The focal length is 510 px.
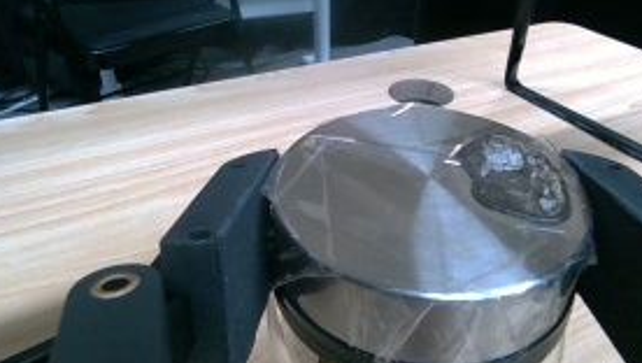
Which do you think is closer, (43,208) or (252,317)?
(252,317)

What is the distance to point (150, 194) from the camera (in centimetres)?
28.0

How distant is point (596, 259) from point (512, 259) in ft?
0.08

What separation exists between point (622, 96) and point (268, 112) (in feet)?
0.88

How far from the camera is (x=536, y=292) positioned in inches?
2.64

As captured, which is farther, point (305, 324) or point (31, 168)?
point (31, 168)

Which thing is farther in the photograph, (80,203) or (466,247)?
(80,203)

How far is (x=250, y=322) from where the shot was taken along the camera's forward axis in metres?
0.08

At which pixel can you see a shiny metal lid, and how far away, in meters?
(422, 198), 0.082 meters

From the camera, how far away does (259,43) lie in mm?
1827

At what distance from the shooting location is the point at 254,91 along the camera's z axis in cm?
38.2

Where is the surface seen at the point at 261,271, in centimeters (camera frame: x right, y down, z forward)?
(-1.0, 1.5, 8.9)

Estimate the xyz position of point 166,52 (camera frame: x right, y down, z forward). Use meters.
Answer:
(-0.305, -0.258, 1.025)

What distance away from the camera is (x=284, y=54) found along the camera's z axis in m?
1.87

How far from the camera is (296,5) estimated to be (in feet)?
5.90

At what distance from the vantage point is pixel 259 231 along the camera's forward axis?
88 millimetres

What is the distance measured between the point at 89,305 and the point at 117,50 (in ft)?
3.24
